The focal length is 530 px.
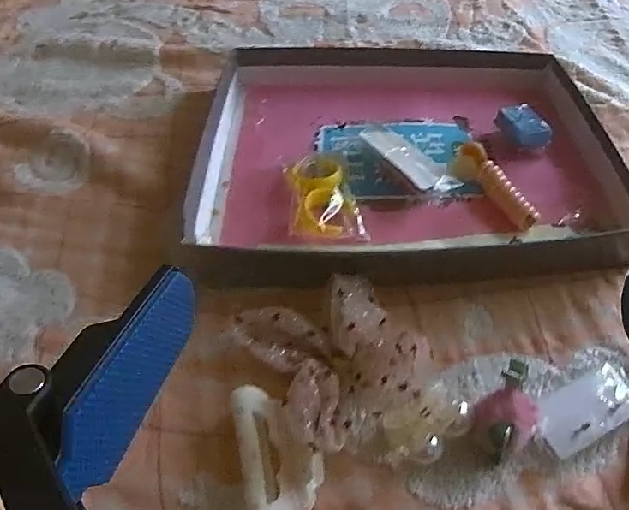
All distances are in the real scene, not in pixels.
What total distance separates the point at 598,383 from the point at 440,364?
9.7cm

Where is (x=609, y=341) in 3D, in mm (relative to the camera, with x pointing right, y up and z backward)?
(181, -64, -295)

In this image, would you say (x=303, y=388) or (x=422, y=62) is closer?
(x=303, y=388)

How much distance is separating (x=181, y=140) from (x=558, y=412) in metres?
0.33

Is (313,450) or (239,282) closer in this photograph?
(313,450)

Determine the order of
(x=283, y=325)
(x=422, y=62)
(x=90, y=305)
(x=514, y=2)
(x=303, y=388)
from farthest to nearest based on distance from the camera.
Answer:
(x=514, y=2) > (x=422, y=62) > (x=90, y=305) > (x=283, y=325) > (x=303, y=388)

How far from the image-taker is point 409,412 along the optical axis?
25.8 centimetres

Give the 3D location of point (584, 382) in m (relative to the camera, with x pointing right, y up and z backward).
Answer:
(0.154, -0.084, -0.281)

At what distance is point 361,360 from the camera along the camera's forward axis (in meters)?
0.27

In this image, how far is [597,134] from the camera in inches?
14.47

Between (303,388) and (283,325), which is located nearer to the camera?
(303,388)

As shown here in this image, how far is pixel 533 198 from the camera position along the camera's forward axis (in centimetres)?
36.4

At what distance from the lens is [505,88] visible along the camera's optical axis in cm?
45.1

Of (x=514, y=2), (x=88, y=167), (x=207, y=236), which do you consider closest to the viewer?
(x=207, y=236)

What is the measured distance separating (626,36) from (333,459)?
585 mm

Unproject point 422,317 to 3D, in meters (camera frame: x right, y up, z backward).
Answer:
(0.063, -0.038, -0.312)

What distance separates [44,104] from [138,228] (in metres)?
0.20

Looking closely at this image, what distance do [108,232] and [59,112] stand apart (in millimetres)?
162

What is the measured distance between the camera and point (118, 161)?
38.2 centimetres

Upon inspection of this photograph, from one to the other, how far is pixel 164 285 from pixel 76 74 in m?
0.45

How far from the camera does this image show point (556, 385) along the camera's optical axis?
11.18 inches

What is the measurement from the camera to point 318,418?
246 millimetres

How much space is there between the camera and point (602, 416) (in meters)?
0.26
